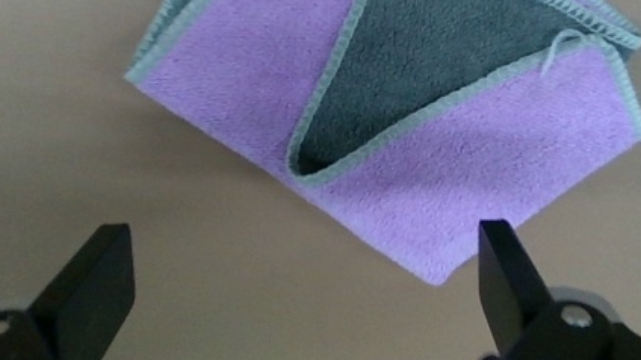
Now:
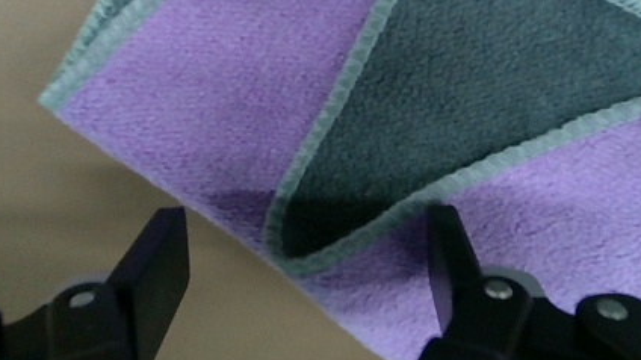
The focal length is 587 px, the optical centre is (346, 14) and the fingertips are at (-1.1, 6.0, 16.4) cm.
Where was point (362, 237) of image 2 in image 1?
[354, 157]
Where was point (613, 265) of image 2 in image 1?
[527, 170]
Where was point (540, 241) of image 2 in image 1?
[478, 157]
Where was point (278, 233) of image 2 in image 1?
[296, 161]
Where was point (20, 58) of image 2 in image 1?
[108, 48]
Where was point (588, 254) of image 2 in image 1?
[511, 163]
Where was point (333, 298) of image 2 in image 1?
[336, 202]
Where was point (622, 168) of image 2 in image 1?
[528, 101]
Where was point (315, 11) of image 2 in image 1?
[314, 5]
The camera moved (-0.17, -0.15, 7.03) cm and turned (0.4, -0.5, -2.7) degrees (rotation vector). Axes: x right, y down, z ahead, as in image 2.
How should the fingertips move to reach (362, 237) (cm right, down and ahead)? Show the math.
Match in image 1: (354, 157)
Lens distortion: small
With the camera's turn undone = (354, 157) rotated by (-0.4, 0.5, 2.7) degrees = (352, 162)
Disparity in y = 162 - 237 = -75 px
Pixels from centre = 162 - 14 = 148 px
Depth = (focal length * move down - pixels from centre * move ahead) / disparity = (587 * (-0.15) - 148 * 7.03) / (-75) = (-88.05 - 1040.44) / (-75) = -1128.49 / (-75) = 15.0 cm
Right of the camera = (x - centre x) * depth / focal length = (362 - 346) * 15.0 / 587 = 0.4 cm
Down from the camera = (y - centre y) * depth / focal length = (237 - 14) * 15.0 / 587 = 5.7 cm
Offset = (right, down, depth) - fingertips = (0.4, 5.7, 15.0) - (-1.1, 6.0, 16.4) = (1.5, -0.3, -1.4) cm
Between the fingers? yes
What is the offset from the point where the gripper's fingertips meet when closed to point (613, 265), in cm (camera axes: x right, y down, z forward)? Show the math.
Match in image 1: (527, 170)
Lens distortion: small
With the camera's turn undone = (527, 170) rotated by (-0.4, 0.5, 2.7) degrees = (525, 183)
Disparity in x = 525 - 613 = -88 px
Pixels from centre = 525 - 346 = 179 px
Depth = (focal length * move right - pixels from centre * move ahead) / disparity = (587 * (-0.17) - 179 * 7.03) / (-88) = (-99.79 - 1258.37) / (-88) = -1358.16 / (-88) = 15.4 cm
Right of the camera = (x - centre x) * depth / focal length = (613 - 346) * 15.4 / 587 = 7.0 cm
Down from the camera = (y - centre y) * depth / focal length = (265 - 14) * 15.4 / 587 = 6.6 cm
Offset = (right, down, depth) - fingertips = (7.0, 6.6, 15.4) - (-1.1, 6.0, 16.4) = (8.1, 0.6, -1.0) cm
Between the fingers? no
